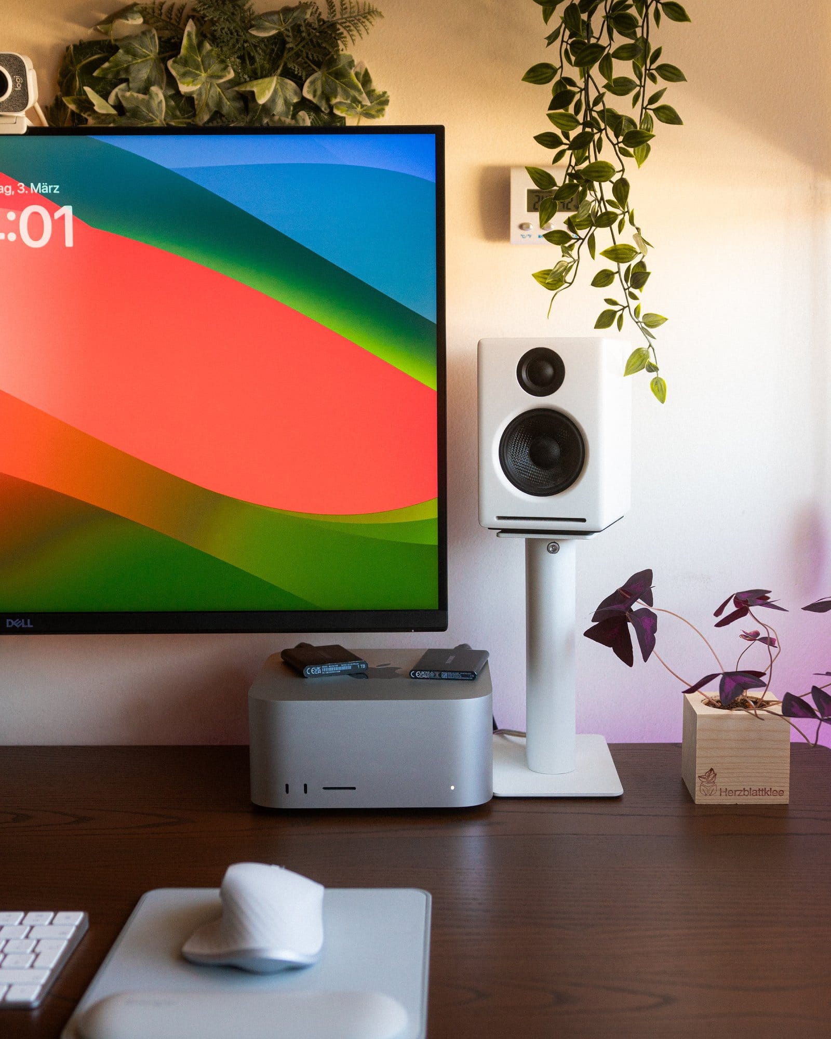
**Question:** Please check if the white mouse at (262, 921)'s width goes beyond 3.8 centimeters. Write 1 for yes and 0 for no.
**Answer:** 1

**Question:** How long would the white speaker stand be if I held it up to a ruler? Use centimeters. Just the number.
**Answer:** 21.3

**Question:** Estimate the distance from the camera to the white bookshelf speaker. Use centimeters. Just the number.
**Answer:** 106.0

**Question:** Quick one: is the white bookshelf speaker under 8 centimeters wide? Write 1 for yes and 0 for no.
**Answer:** 0

